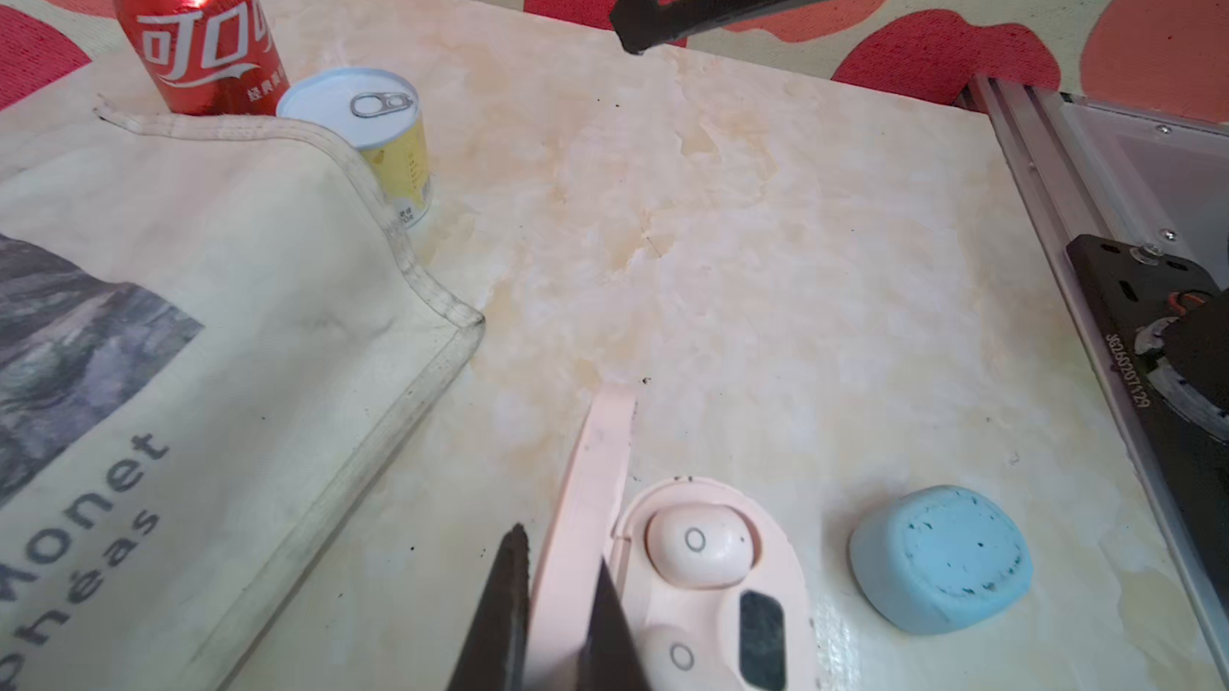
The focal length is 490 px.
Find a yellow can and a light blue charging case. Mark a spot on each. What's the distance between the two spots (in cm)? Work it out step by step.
Yellow can: pixel (364, 103), depth ≈ 27.3 cm
Light blue charging case: pixel (941, 565), depth ≈ 17.3 cm
Gap across the image ≈ 30.3 cm
Depth gap = 27.3 - 17.3 = 10.0 cm
Total distance = sqrt(gap across the image^2 + depth gap^2) = sqrt(30.3^2 + 10.0^2) = 31.9 cm
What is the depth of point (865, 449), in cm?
22.7
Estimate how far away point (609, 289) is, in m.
0.279
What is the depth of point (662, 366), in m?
0.250
